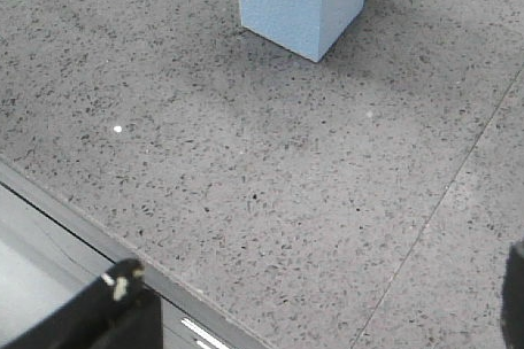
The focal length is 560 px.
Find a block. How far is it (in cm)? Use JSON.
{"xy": [298, 13], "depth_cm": 33.2}
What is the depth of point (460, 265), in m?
0.291
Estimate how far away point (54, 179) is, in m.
0.311
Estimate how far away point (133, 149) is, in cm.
32.2
